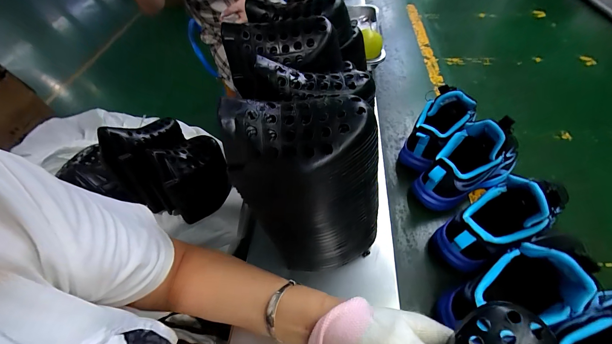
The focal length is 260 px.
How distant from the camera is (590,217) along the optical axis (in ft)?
1.58

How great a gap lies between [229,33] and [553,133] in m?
0.69

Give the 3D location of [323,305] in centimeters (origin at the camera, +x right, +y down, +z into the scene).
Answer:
(1.6, 11.9, 23.1)

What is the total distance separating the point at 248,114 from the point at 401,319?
0.22m

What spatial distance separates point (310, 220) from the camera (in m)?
0.29

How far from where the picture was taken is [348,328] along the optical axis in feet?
0.68

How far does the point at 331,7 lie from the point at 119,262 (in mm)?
422

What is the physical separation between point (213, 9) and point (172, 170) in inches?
31.16

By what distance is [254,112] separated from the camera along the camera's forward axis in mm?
232

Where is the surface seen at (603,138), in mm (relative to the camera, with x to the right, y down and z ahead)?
(663, -76, 575)

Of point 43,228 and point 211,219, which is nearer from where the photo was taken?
point 43,228

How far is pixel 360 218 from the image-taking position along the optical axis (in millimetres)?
315

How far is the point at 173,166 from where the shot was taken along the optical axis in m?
0.41

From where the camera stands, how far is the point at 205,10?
950 mm

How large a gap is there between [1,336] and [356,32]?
501 millimetres

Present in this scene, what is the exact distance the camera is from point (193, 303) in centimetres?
27.6

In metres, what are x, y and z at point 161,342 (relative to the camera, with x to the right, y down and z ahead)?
(-0.111, 0.131, 0.198)

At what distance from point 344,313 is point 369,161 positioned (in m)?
0.14

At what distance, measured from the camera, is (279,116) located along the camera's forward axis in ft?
0.79

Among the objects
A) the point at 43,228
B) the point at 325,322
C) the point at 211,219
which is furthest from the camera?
the point at 211,219

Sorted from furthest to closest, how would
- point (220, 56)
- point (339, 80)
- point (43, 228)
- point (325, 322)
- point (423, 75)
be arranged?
point (220, 56) > point (423, 75) > point (339, 80) > point (325, 322) > point (43, 228)
